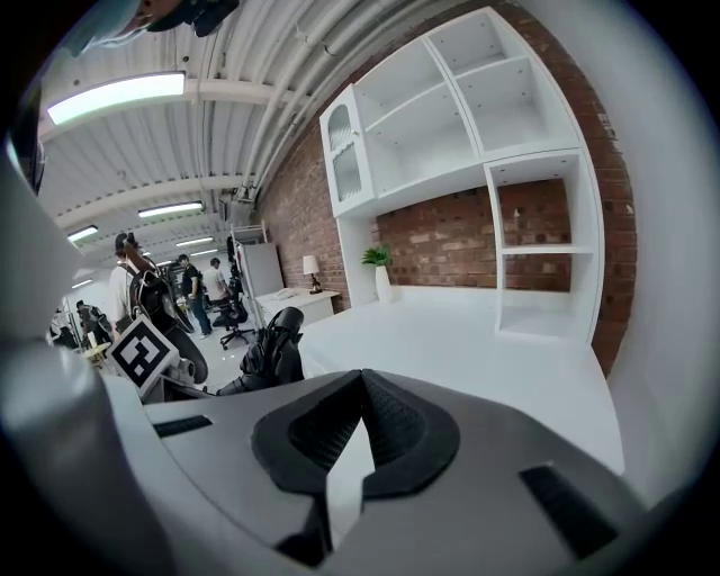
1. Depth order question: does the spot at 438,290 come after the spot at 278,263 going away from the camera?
no
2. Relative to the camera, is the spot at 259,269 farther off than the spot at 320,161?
yes
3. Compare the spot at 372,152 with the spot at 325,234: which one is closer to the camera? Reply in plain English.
Looking at the spot at 372,152 and the spot at 325,234, what sits nearer the lens is the spot at 372,152.
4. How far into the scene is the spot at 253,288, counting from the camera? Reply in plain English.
From the viewpoint of this photo, the spot at 253,288 is 2.33 metres away.
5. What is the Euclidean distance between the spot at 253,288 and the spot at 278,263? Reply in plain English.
The vector from the spot at 253,288 to the spot at 278,263 has a length of 0.55 metres.
